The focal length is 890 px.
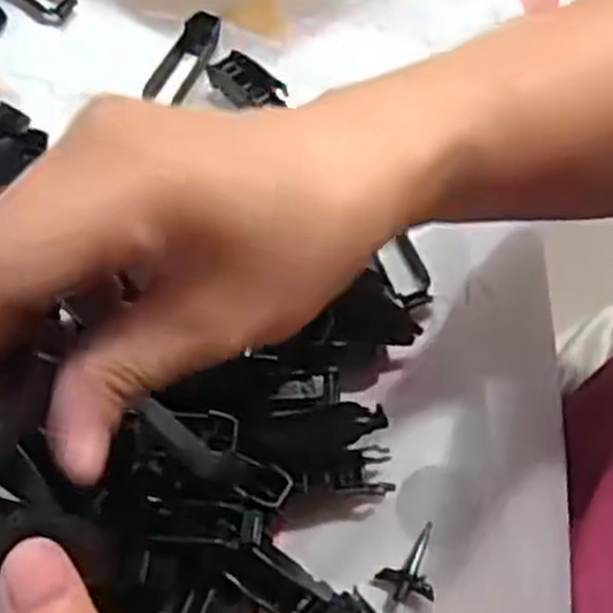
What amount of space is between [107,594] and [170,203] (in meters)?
0.200

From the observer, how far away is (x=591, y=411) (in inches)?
16.52

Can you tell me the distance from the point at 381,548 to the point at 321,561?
24mm

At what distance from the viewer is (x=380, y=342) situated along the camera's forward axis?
14.62 inches

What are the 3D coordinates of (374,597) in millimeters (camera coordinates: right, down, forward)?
(25, 110, 341)

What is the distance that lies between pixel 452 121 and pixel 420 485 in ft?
0.549

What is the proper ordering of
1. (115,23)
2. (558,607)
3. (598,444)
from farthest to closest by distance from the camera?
1. (115,23)
2. (598,444)
3. (558,607)

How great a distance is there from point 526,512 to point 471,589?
0.036 meters

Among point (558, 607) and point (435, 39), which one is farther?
point (435, 39)

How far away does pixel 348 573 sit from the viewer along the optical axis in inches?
13.56

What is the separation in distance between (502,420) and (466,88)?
6.10 inches

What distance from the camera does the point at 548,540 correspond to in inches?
13.62

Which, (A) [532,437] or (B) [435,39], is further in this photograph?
(B) [435,39]

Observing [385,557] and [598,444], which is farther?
[598,444]

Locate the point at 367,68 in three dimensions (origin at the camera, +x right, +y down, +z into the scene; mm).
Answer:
(27, -108, 408)

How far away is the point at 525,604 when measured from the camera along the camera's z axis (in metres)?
0.337

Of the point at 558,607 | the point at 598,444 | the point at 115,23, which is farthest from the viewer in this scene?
the point at 115,23

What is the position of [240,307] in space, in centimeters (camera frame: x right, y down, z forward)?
(-1.5, 0.0, 20.4)

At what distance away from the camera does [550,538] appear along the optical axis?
346 mm

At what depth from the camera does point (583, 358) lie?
470 mm

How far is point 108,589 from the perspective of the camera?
1.074ft

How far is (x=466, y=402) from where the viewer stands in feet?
1.200

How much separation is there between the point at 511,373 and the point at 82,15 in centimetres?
26.6
